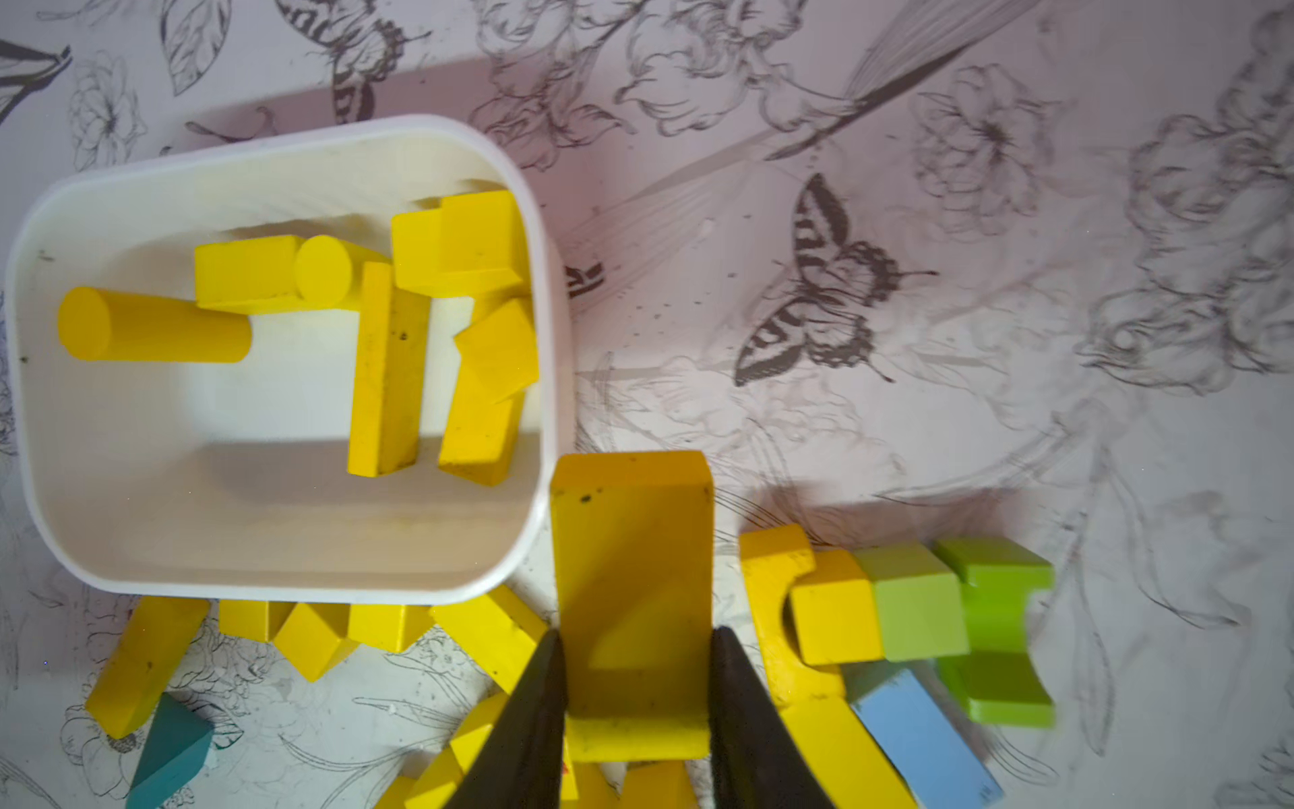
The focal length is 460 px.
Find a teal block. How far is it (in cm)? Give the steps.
Position in the image: (177, 745)
Edges: (143, 750), (200, 769)
Apparent span = sqrt((200 - 143)**2 + (769 - 750)**2) = 60 px
True span ~ 3.2 cm
Distance = focal length * true span / apparent span = 460 * 3.2 / 60 = 24.5 cm
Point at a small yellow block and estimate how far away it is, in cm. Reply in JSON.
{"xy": [384, 408], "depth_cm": 20.7}
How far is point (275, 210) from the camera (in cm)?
21.1
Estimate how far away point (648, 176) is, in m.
0.21
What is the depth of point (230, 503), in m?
0.25
